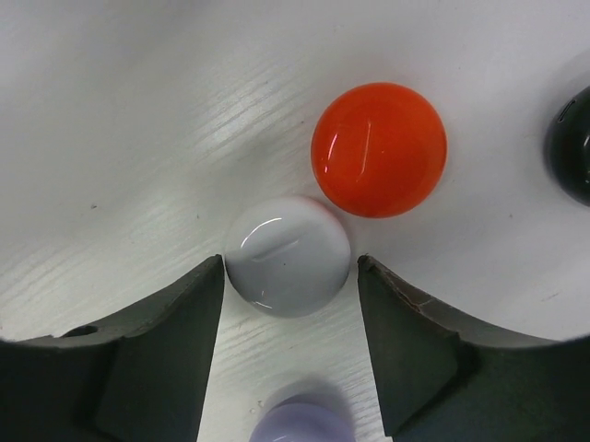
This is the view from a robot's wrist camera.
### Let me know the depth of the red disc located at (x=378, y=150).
~5 in.

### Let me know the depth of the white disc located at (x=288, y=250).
~5 in.

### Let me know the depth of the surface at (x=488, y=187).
~6 in.

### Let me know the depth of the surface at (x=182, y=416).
~4 in.

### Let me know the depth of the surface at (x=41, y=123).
~6 in.

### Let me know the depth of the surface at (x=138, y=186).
~6 in.

